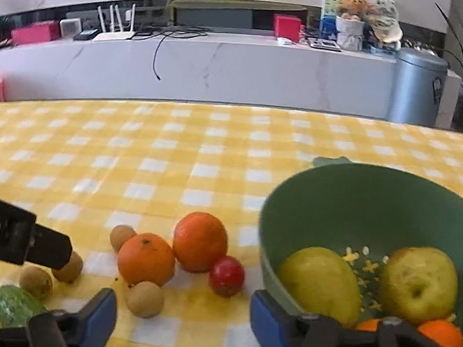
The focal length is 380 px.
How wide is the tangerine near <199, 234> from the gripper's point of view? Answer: 4.3 cm.
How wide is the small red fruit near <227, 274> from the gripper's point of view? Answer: 2.7 cm.
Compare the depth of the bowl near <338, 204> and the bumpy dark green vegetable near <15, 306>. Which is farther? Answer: The bowl.
